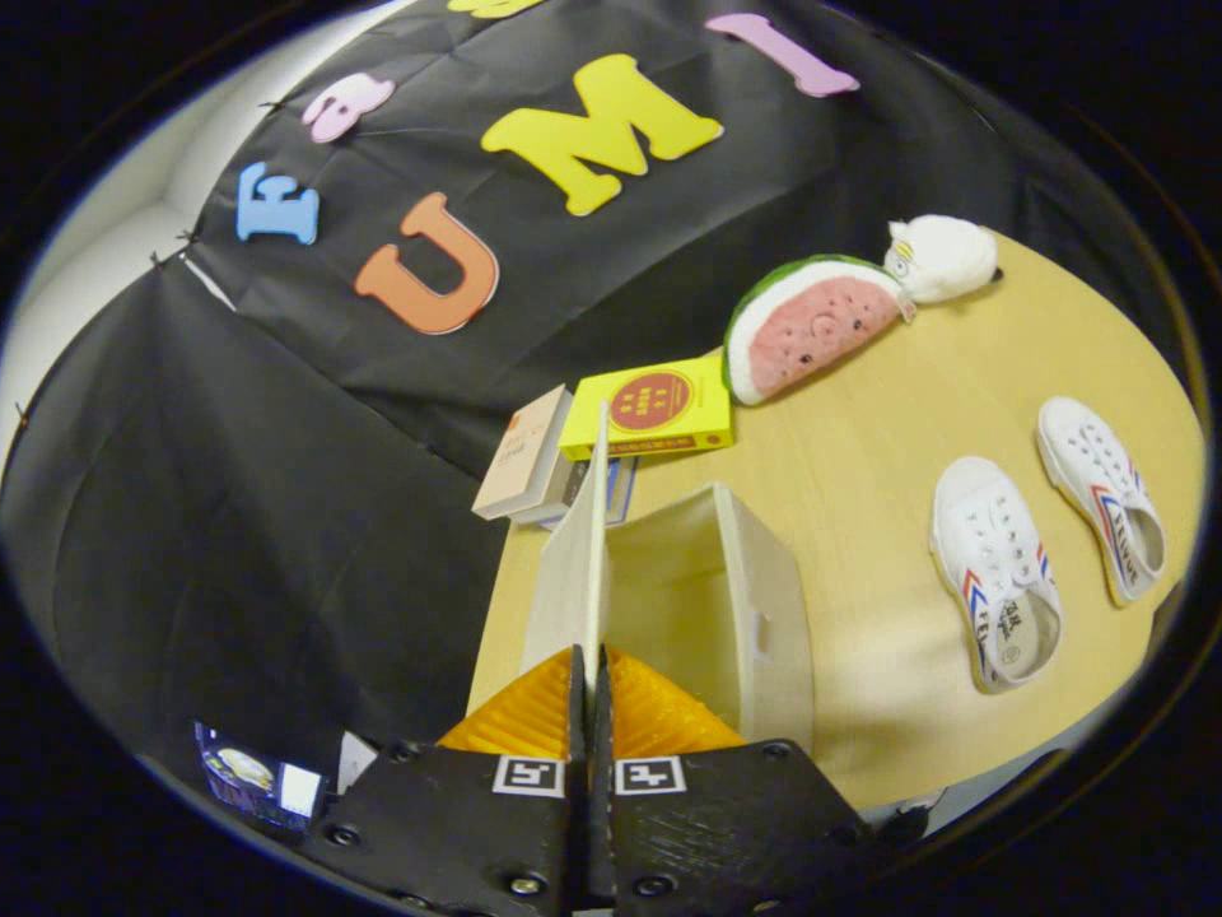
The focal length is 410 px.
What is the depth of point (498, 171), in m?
0.583
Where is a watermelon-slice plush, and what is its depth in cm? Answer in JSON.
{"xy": [820, 307], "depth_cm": 45.1}
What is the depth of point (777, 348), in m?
0.499
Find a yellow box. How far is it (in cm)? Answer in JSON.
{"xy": [667, 399], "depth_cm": 61.9}
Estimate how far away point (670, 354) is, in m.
0.849
